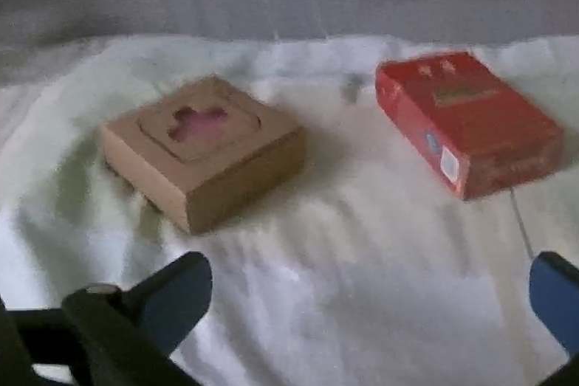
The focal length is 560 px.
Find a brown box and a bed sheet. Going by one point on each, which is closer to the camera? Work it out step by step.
Brown box: pixel (206, 150), depth ≈ 21.4 cm
Bed sheet: pixel (362, 289), depth ≈ 18.4 cm
Comparison: 18.4 < 21.4
Answer: bed sheet
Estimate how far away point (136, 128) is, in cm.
22.3
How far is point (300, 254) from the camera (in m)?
0.198
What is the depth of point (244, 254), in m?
0.196
